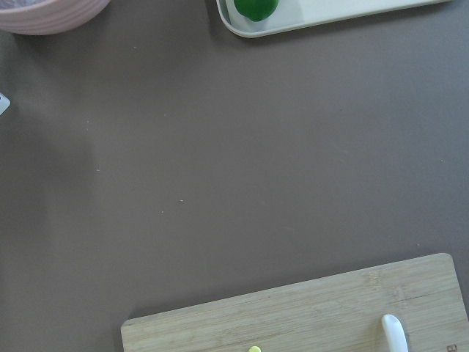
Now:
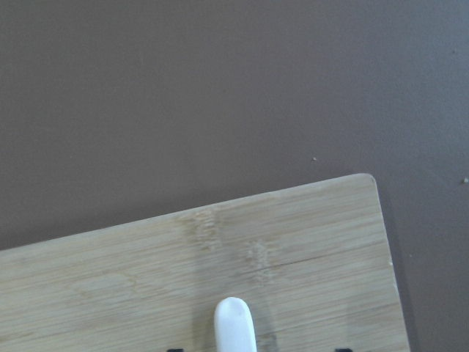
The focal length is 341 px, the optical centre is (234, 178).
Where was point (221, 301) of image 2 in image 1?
[384, 316]
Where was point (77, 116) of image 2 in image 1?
[303, 222]
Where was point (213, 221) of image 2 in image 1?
[377, 276]
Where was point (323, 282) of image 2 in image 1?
[430, 307]
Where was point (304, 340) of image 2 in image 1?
[423, 337]
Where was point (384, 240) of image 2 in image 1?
[458, 287]
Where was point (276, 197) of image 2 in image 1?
[406, 265]
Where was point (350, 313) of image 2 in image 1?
[444, 323]
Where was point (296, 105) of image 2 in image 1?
[407, 218]
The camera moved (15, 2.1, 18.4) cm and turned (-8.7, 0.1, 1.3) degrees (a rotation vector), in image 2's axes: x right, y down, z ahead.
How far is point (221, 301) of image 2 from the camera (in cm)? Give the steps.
In image 1: (384, 316)
Lens distortion: small
Without the rotation = (384, 316) rotated by (8.7, -0.1, -1.3) degrees = (379, 256)
Shift in x = 379 - 221 = 158 px
Pixels from centre = 379 - 234 = 145 px
Depth = (focal length * move right - pixels from centre * move ahead) / shift = (341 * 15 - 145 * 18.4) / 158 = (5115 - 2668) / 158 = 2447 / 158 = 15.5 cm
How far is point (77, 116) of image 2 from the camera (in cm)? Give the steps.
In image 1: (303, 222)
Lens distortion: small
Without the rotation = (303, 222) rotated by (8.7, -0.1, -1.3) degrees = (302, 168)
Shift in x = 302 - 77 = 225 px
Pixels from centre = 302 - 234 = 68 px
Depth = (focal length * move right - pixels from centre * move ahead) / shift = (341 * 15 - 68 * 18.4) / 225 = (5115 - 1251.2) / 225 = 3863.8 / 225 = 17.2 cm
